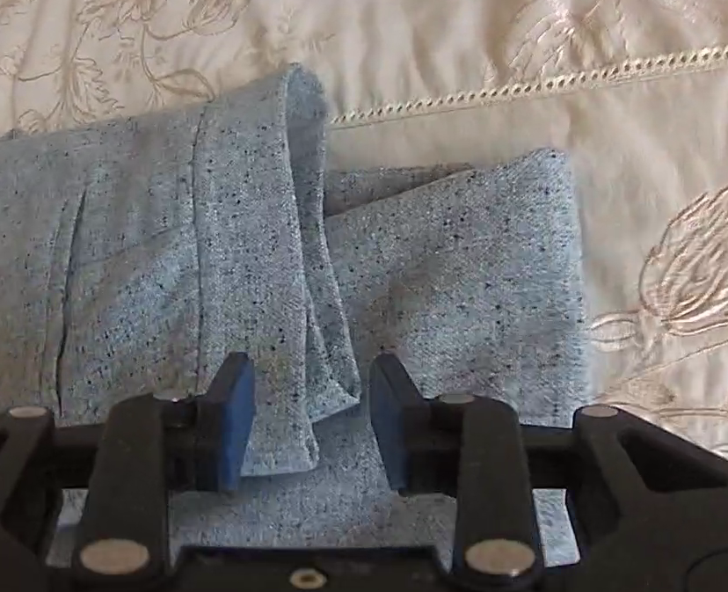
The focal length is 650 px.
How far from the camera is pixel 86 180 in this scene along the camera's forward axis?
29.2 centimetres

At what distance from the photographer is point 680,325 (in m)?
0.198

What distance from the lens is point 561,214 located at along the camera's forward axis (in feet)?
0.699

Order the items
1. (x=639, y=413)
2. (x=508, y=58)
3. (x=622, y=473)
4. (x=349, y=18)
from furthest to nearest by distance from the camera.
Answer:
(x=349, y=18) → (x=508, y=58) → (x=639, y=413) → (x=622, y=473)

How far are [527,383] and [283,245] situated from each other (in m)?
0.098

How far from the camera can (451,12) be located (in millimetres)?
266

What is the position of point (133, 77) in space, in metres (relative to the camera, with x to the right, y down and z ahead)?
(-0.137, -0.128, 0.355)

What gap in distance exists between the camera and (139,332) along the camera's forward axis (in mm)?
252

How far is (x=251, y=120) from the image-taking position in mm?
252

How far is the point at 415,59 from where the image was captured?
27.0 cm

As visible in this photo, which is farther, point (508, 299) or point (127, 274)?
point (127, 274)

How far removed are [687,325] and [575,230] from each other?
51 millimetres

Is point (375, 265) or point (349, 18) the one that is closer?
point (375, 265)

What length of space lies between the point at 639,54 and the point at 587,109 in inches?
1.23

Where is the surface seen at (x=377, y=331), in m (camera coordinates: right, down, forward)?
(0.005, 0.012, 0.228)

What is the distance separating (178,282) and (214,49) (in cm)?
15.0

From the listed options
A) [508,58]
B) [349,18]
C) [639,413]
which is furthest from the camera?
[349,18]

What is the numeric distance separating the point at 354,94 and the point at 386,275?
0.096 meters

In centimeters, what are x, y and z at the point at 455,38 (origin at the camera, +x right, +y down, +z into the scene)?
(4.0, -10.9, 26.2)

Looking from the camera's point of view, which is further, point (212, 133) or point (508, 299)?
point (212, 133)

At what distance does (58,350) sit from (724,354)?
26.6 centimetres

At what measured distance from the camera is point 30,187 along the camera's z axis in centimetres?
31.8

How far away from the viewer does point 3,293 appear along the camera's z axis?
30.7 centimetres
